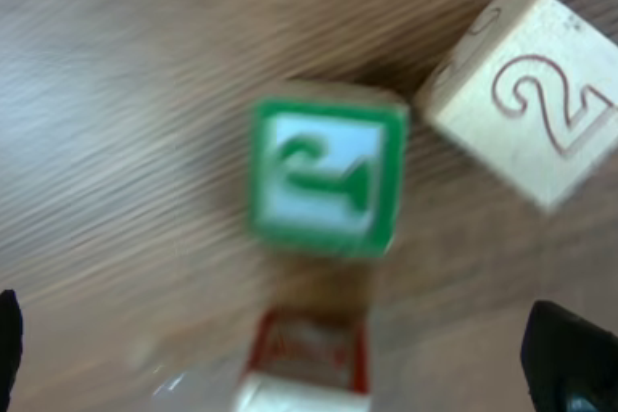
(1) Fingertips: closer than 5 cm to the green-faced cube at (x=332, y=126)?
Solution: Yes
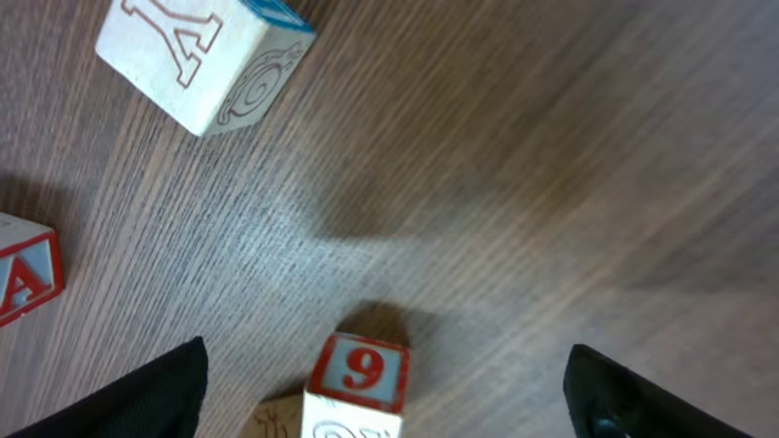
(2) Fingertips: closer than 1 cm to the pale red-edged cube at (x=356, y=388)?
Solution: No
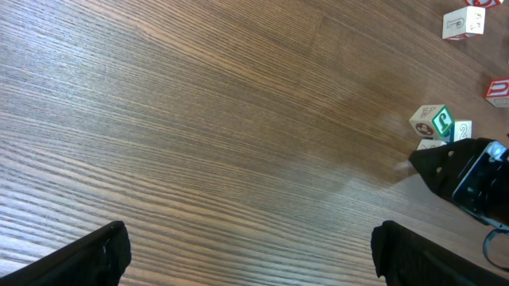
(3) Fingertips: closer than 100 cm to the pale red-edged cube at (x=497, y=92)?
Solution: Yes
